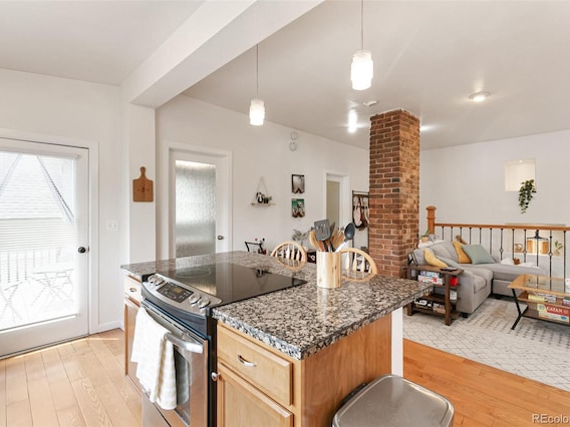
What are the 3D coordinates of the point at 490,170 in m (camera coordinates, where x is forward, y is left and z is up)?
(5.78, -3.95, 0.82)

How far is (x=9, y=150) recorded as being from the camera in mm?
2440

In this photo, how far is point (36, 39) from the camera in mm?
2068

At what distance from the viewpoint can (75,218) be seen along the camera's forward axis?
2.81 m

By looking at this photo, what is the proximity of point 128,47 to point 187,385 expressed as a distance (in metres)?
2.44

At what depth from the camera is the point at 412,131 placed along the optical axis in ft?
12.5

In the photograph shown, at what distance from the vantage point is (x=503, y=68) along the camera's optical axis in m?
2.75

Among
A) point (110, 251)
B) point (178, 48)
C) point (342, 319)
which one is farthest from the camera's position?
point (110, 251)

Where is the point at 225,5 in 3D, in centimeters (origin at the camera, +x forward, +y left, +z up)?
(167, 35, 120)

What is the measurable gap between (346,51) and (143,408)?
2.85m

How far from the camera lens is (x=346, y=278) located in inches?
63.9

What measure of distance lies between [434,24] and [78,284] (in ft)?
12.4

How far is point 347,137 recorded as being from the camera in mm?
5312

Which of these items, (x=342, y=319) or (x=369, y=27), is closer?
(x=342, y=319)

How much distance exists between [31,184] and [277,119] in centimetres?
298

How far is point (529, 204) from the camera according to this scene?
5.37 m

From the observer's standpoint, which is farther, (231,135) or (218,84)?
(231,135)

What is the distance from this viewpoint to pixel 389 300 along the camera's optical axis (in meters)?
1.25

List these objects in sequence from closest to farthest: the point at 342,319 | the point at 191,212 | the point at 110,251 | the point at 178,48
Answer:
the point at 342,319, the point at 178,48, the point at 110,251, the point at 191,212

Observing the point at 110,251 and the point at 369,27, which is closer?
the point at 369,27

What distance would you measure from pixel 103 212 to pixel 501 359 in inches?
153

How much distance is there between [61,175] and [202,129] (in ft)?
5.09

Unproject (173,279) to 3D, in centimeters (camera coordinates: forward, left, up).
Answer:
(155, 60, -35)
